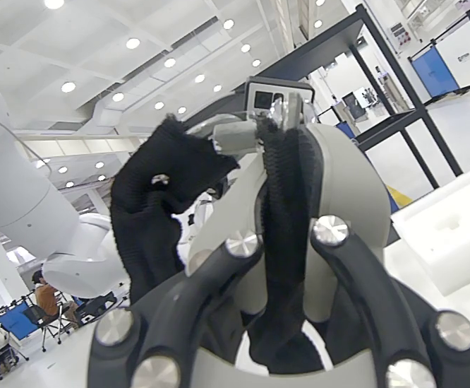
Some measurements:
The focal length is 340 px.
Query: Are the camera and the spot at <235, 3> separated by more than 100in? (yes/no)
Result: yes
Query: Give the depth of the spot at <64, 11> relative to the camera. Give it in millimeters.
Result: 4591mm
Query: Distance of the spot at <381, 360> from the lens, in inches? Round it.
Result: 3in
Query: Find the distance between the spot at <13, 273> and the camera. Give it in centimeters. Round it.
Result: 642cm
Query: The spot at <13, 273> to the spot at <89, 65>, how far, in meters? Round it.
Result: 3.72m
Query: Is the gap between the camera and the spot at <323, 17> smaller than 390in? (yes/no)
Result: yes
